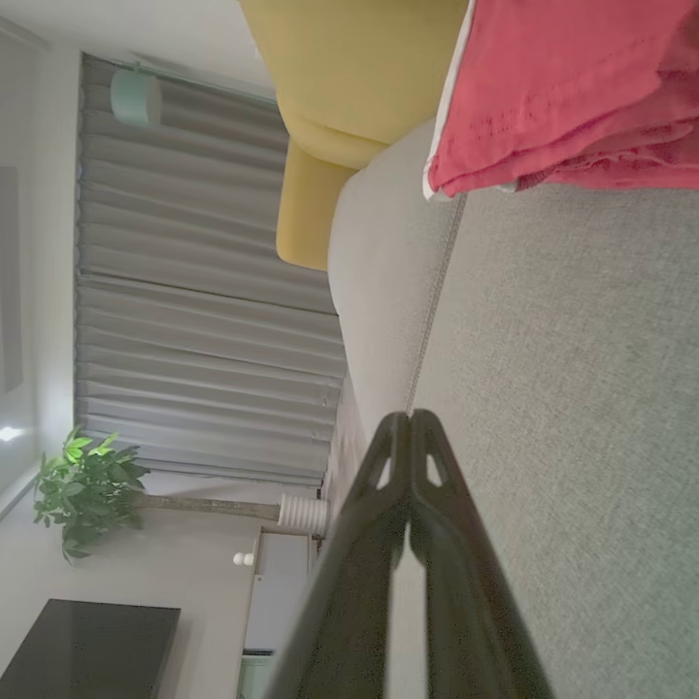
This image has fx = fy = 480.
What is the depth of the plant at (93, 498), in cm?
325.7
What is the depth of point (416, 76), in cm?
66.1
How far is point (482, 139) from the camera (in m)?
0.182
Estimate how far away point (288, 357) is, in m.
3.871
